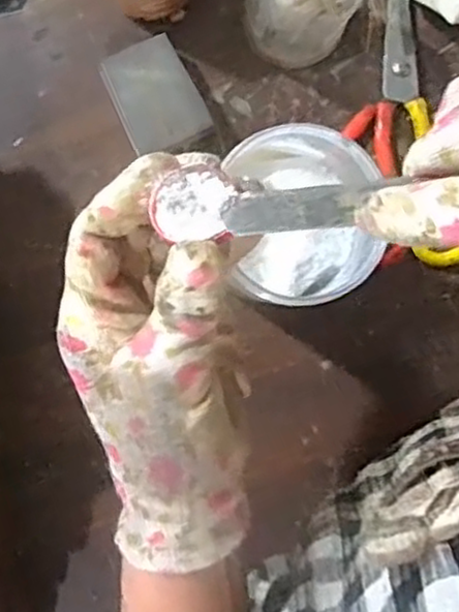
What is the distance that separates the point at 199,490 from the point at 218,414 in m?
0.03

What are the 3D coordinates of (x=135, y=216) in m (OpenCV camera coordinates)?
(-0.036, -0.035, 0.275)

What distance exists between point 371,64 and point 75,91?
0.20 metres

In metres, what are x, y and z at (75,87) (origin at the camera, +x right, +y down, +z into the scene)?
(-0.103, -0.147, 0.465)

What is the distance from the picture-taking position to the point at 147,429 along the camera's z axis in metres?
0.28

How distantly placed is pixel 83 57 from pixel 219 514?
30.7cm

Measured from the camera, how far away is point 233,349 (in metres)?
0.31

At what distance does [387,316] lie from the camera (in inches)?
19.08

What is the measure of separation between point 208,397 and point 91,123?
25.7 cm

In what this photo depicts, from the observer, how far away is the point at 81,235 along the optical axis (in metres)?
0.28

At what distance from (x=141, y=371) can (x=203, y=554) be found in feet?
0.26

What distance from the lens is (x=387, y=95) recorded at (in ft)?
1.54

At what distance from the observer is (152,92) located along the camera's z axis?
0.45 meters

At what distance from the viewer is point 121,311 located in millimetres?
283

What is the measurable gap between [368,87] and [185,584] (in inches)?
13.01

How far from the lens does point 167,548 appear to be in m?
0.29

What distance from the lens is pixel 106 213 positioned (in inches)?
10.81

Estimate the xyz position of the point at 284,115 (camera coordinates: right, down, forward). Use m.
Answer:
(0.038, -0.129, 0.483)
